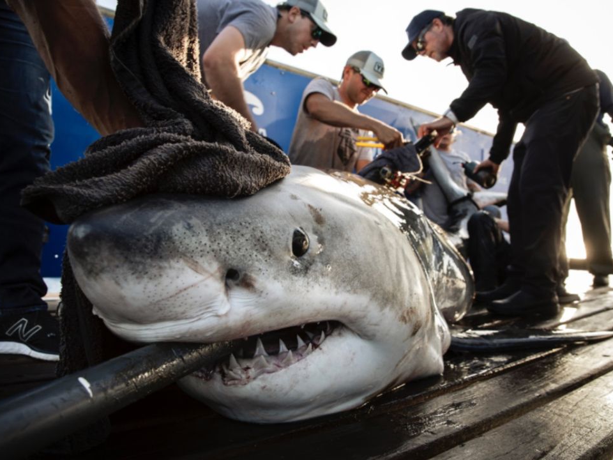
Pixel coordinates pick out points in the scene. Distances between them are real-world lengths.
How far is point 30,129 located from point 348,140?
2.30 meters

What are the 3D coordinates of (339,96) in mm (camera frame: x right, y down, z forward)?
(245, -995, 3613)

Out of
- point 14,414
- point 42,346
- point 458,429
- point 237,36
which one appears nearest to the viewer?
point 14,414

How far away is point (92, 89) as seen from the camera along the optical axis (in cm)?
117

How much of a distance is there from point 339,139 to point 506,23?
127 cm

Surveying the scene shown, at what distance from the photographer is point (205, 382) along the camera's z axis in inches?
35.1

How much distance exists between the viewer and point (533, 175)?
2797 millimetres

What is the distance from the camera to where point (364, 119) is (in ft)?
10.3

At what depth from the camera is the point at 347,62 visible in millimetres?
3782

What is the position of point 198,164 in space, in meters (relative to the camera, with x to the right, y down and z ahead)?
(-0.17, -0.10, 0.75)

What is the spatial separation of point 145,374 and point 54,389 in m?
0.12

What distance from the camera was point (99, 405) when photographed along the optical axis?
604mm

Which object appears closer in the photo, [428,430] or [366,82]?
[428,430]

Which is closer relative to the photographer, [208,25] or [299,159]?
[208,25]

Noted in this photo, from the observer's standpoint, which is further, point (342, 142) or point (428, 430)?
point (342, 142)

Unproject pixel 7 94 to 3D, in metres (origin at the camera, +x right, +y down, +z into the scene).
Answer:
(-0.97, -0.44, 1.55)

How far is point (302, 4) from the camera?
9.38 ft

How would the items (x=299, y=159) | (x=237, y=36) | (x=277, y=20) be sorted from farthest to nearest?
1. (x=299, y=159)
2. (x=277, y=20)
3. (x=237, y=36)

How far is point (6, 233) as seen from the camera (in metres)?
1.55

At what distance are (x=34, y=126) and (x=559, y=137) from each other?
2.66 metres

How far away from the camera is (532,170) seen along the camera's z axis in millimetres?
2805

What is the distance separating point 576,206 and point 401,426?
4.08m

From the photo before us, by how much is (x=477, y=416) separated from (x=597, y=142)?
4.24 m
